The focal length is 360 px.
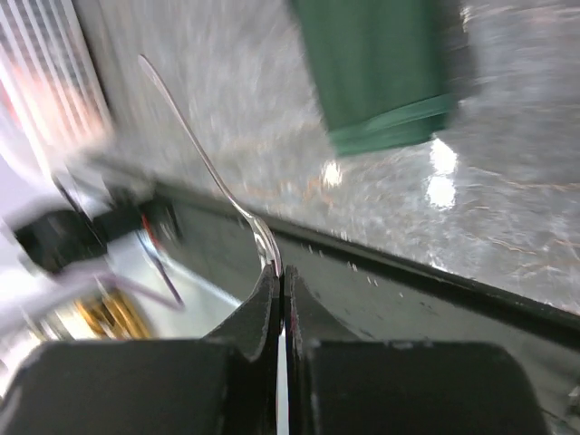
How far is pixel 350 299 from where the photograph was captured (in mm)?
293

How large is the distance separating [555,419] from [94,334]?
85.1 cm

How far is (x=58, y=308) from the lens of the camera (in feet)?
2.382

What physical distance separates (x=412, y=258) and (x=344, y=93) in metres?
0.116

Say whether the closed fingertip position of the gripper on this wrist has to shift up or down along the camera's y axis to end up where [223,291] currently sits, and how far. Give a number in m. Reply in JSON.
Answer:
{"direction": "down", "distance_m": 0.074}

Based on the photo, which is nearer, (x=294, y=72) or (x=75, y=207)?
(x=294, y=72)

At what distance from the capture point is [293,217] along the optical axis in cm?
30.2

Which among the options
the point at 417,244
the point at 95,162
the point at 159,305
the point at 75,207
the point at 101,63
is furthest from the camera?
the point at 159,305

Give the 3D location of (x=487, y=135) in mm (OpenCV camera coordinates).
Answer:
(97, -41, 172)

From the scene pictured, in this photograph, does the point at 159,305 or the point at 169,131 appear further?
the point at 159,305

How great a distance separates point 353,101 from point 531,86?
80 millimetres

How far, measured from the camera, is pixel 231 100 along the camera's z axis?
0.292 m

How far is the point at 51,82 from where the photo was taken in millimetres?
387

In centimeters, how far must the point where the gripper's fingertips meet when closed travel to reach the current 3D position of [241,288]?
28.6

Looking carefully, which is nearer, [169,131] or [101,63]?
[169,131]

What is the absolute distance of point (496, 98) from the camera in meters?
0.163

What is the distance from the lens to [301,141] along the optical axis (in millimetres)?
258

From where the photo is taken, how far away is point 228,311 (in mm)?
478

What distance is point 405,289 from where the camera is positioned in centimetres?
25.0

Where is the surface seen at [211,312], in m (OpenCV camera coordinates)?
(-0.114, 0.139, 0.526)

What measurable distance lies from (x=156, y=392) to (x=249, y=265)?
35.8 centimetres

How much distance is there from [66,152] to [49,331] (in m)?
0.490

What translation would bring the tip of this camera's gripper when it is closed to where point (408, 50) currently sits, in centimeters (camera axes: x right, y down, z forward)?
(5.6, -9.6, 0.9)

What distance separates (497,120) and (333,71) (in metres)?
0.085

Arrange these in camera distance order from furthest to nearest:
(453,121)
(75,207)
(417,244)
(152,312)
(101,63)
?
(152,312), (75,207), (101,63), (417,244), (453,121)

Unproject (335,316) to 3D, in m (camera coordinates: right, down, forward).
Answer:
(0.042, 0.087, 0.314)

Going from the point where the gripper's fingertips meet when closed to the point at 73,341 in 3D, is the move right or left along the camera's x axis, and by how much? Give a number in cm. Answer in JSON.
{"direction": "left", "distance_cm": 1.9}
